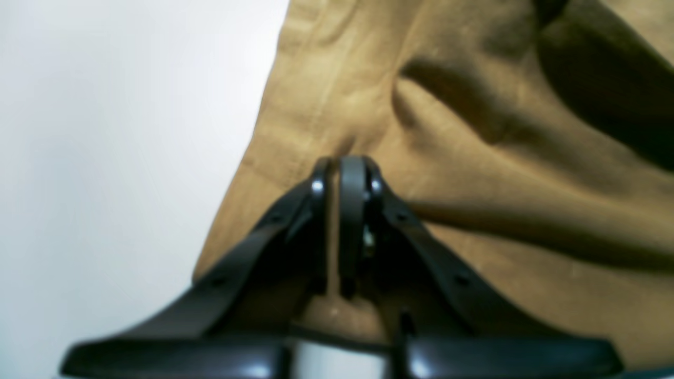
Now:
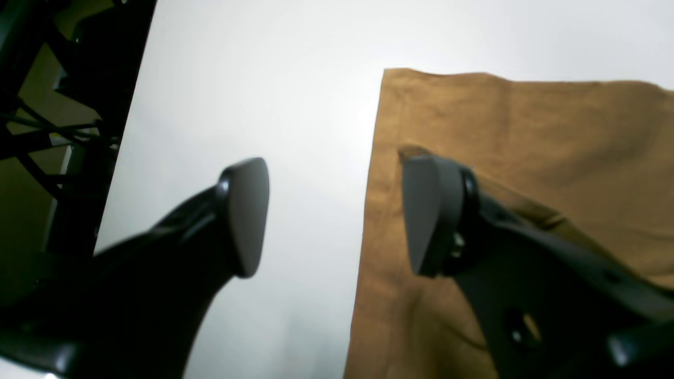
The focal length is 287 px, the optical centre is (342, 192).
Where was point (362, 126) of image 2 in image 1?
out of view
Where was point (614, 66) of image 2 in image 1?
out of view
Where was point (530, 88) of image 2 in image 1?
out of view
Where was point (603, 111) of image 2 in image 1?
out of view
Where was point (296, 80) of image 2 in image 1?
out of view
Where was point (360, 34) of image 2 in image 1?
out of view
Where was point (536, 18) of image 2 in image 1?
out of view
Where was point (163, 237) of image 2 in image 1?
on the gripper
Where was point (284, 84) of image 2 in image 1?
out of view
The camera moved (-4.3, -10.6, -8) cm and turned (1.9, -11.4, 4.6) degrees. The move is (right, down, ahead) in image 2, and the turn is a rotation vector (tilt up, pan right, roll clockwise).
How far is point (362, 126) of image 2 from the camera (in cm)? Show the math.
Match in image 1: out of view, so can't triangulate
Depth ≈ 24.7 cm
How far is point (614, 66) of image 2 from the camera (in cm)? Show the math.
Match in image 1: out of view, so can't triangulate
Depth ≈ 19.1 cm
